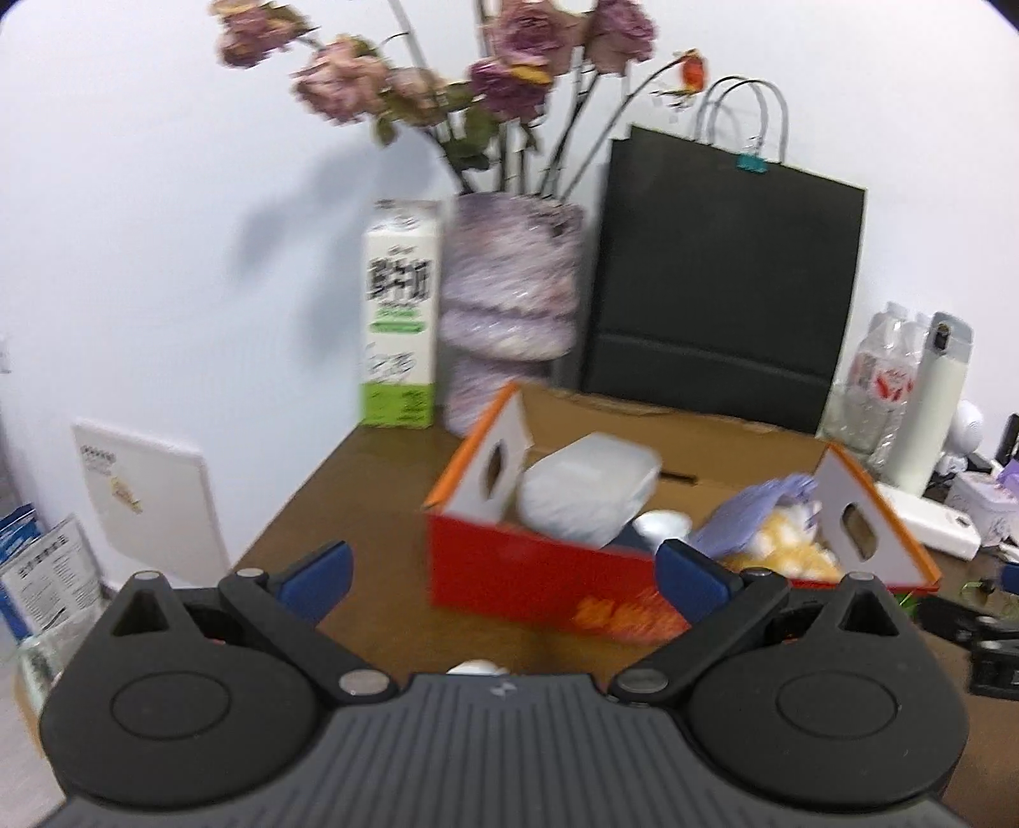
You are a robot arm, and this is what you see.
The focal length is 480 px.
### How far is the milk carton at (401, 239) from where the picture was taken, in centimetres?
41.9 centimetres or so.

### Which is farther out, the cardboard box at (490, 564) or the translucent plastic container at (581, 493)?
The translucent plastic container is the farther one.

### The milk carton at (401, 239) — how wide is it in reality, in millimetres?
Maybe 72 millimetres.

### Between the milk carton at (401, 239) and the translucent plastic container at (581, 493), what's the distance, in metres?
My estimate is 0.295 metres.

